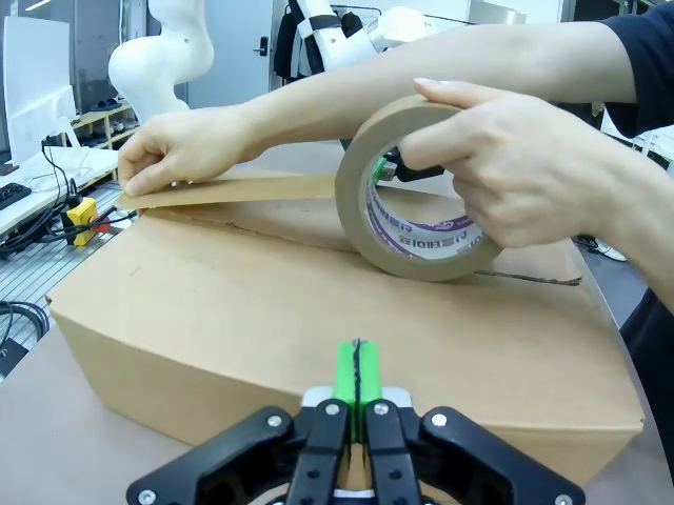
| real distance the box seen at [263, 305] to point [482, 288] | 138 mm. |
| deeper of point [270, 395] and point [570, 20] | Point [570, 20]. |
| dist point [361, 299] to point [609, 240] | 147 mm. |
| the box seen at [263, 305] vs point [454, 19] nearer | The box seen at [263, 305]. |
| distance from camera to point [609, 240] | 168 mm. |
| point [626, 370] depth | 172 mm. |
